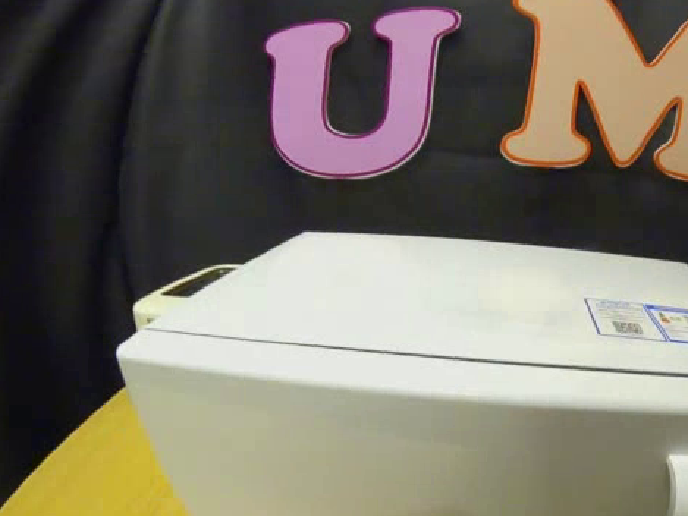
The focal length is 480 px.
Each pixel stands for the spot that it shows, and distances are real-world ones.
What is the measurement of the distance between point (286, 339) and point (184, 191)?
686 mm

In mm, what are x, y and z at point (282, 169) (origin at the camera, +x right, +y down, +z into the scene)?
(-108, -163, 756)

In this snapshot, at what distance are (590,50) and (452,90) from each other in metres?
0.190

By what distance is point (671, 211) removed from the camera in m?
0.498

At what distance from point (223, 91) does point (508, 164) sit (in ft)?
1.707

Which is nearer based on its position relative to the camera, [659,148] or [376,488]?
[376,488]

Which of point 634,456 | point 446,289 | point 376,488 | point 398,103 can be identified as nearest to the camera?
point 634,456

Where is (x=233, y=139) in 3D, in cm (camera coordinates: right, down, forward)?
(-20.4, -23.2, 78.4)

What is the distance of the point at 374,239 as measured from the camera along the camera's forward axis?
0.437 m

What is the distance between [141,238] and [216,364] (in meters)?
0.736

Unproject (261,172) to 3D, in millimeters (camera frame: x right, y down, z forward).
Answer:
(-145, -163, 774)

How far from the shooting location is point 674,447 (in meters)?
0.152

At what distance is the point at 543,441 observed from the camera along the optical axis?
173mm

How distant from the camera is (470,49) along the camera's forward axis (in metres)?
0.568

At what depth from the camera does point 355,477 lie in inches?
8.27

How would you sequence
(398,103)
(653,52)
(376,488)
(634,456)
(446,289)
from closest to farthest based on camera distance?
1. (634,456)
2. (376,488)
3. (446,289)
4. (653,52)
5. (398,103)

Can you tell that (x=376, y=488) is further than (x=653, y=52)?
No

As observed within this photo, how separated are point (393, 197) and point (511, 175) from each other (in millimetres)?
169

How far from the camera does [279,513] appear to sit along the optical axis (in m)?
0.240

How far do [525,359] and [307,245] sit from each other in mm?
264

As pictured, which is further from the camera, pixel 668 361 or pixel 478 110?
pixel 478 110

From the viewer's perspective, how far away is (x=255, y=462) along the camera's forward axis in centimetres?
22.8

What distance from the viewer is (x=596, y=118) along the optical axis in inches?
20.22
